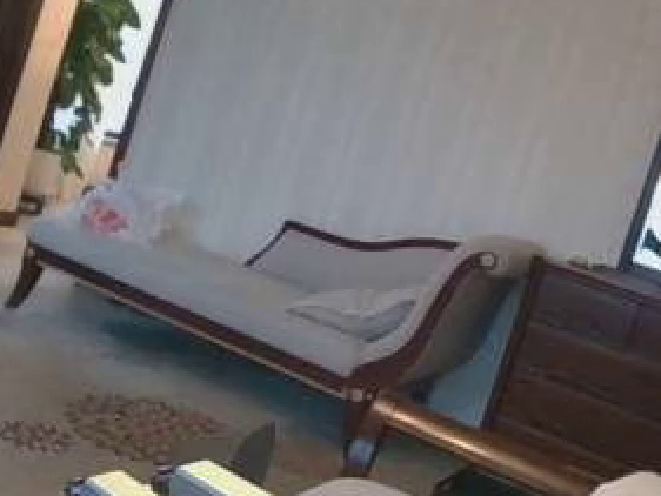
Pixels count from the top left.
Prompt: how much deeper in the frame is point column 55, row 196 than point column 109, row 248
[centimeters] No need to be exact. Say it as you would aloud.
Response: one hundred eighty-four centimetres

Prompt: How far off is point column 109, row 248 from point column 81, row 386? [centimeters] No need to be exact. Say it as you would aloud.
Response: seventy centimetres

Prompt: Estimate the camera's range to point column 589, row 353. [centimeters] No need to be exact. Say it as you would aloud.
Response: three hundred twenty-two centimetres

Prompt: How far is it from point column 561, row 391 over to point column 589, row 353? [centimeters] No need to be exact. Say it as you would aloud.
Response: seventeen centimetres

Prompt: Measure the straight-line distance from point column 626, row 311 to point column 339, row 403. [centimeters] No need to be exact. Say it as you would aloud.
Response: one hundred thirty-one centimetres

Prompt: What's the camera's distance to point column 81, row 386? [centimeters] No need to be exact. Say it as you would aloud.
Response: three hundred twenty-five centimetres

Prompt: What's the distance to point column 626, row 311 from the camera position? [centimeters] No need to be exact. Say it as you would aloud.
Response: three hundred seventeen centimetres

